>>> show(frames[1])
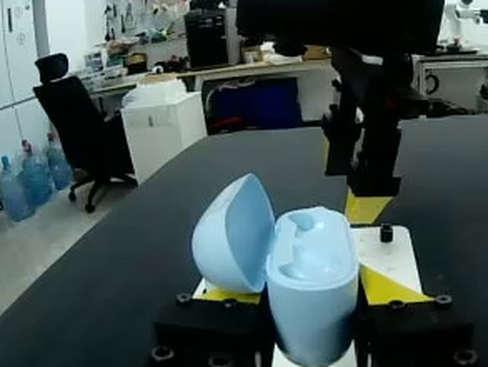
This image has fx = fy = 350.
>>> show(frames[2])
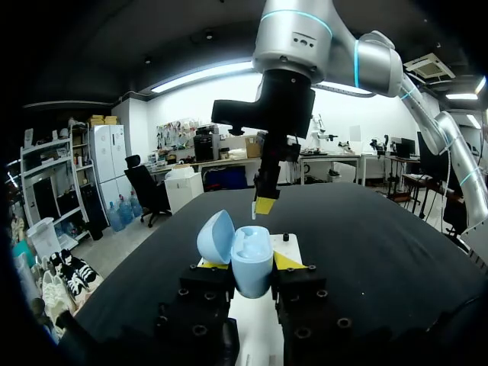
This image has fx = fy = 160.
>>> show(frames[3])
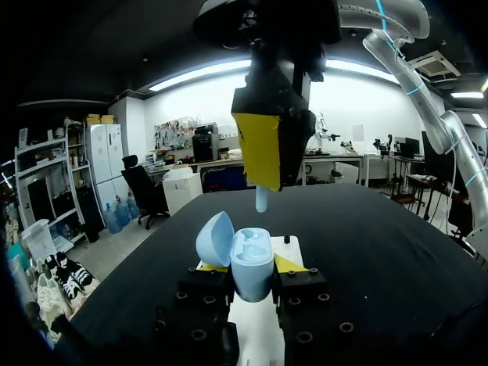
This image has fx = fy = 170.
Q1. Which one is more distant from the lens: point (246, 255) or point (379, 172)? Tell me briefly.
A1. Point (379, 172), I'd say.

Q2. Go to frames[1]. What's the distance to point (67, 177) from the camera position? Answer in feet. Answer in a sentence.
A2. I'd say 9.5 ft.

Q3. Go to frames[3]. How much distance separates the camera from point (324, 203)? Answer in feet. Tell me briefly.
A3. Roughly 1.4 ft from the viewpoint.

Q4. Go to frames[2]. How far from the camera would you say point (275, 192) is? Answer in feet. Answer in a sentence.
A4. Point (275, 192) sits about 0.7 ft away.

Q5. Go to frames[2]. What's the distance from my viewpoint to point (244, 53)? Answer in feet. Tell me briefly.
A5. Depth: 7.1 ft.

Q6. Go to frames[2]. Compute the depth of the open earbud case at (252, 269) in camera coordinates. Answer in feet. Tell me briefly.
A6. Close to 0.3 ft.

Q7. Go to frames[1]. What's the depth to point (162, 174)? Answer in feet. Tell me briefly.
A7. Somewhere near 1.7 ft.

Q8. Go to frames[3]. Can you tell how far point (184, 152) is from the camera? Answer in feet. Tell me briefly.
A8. 10.6 ft.

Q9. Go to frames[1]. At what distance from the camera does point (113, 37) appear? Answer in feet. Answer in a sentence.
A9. That's 11.0 ft.

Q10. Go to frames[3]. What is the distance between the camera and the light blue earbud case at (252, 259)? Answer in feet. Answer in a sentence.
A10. The depth is 0.3 ft.

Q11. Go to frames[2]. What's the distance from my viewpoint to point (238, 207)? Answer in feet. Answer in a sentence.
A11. Its depth is about 1.5 ft.

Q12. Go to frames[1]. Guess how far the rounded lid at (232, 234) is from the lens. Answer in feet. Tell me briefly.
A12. 0.3 ft, roughly.

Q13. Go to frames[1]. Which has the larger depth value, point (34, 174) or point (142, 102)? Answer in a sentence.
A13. Point (34, 174) is more distant.

